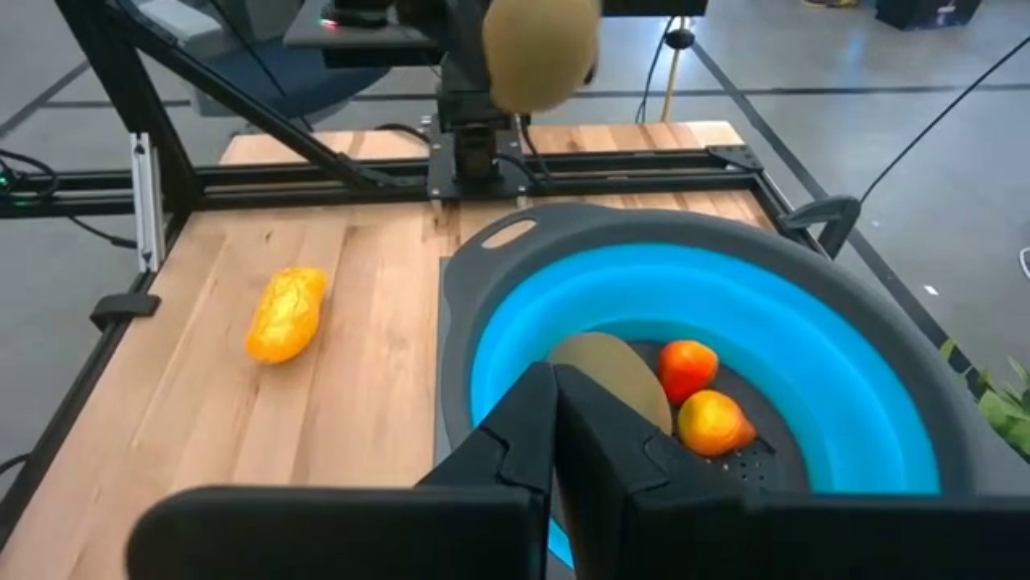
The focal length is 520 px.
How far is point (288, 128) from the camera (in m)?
0.580
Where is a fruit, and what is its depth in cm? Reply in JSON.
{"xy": [716, 429], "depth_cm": 25.7}
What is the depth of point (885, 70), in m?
3.022
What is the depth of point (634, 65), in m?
3.013
